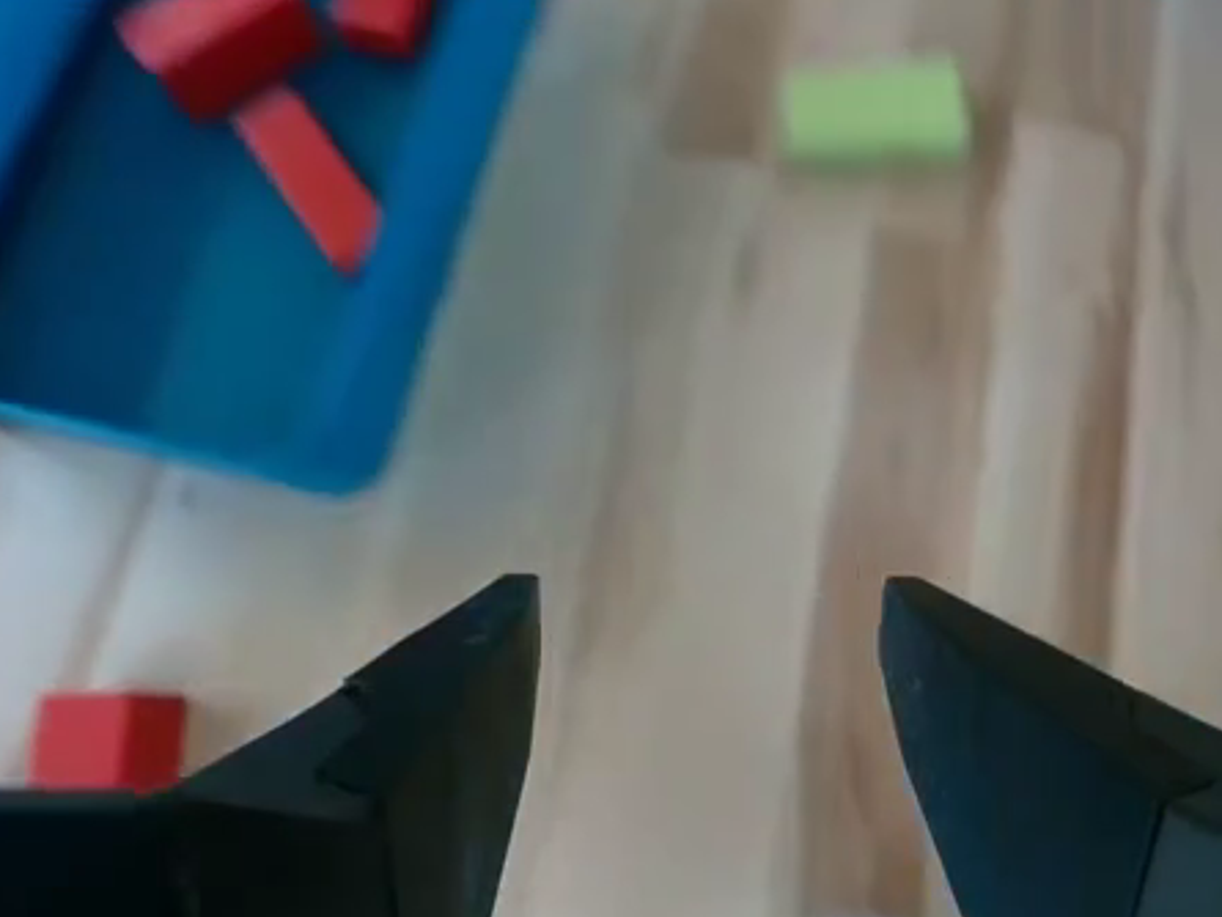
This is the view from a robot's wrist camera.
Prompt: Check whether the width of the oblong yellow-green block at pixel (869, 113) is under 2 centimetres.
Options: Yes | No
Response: No

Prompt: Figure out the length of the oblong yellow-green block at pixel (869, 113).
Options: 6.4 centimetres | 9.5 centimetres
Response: 6.4 centimetres

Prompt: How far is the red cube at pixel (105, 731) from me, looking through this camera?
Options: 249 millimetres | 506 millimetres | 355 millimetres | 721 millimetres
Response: 249 millimetres

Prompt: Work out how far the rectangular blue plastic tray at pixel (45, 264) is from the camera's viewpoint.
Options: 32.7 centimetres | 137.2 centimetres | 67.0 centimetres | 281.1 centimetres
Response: 32.7 centimetres

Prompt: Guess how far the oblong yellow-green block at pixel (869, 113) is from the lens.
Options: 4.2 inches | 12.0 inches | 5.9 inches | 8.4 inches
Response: 12.0 inches

